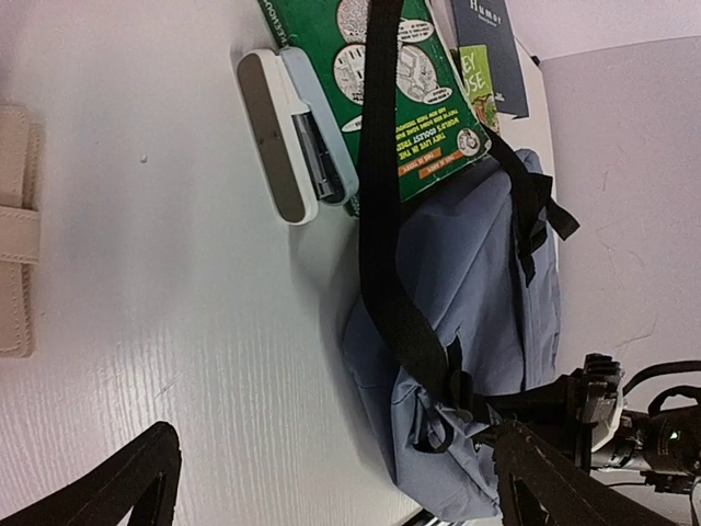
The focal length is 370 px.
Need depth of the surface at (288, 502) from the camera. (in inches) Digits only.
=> 9
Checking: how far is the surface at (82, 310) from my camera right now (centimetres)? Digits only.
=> 14
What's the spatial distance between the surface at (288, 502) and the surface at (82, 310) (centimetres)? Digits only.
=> 19
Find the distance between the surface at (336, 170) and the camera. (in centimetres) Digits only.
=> 22
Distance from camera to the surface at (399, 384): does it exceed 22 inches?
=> no
